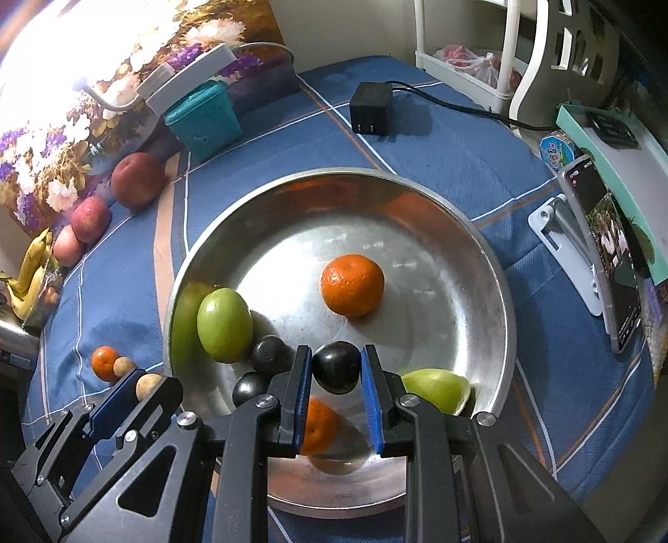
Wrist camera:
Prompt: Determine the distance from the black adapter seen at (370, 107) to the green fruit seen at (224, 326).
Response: 234 millimeters.

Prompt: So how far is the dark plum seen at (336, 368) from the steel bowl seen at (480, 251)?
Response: 113 millimeters.

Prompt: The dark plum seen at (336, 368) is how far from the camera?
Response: 113 millimeters.

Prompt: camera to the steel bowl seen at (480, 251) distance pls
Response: 142 millimeters.

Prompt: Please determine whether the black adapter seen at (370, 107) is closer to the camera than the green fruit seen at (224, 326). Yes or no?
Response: No.

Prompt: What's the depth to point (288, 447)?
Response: 65 millimeters.

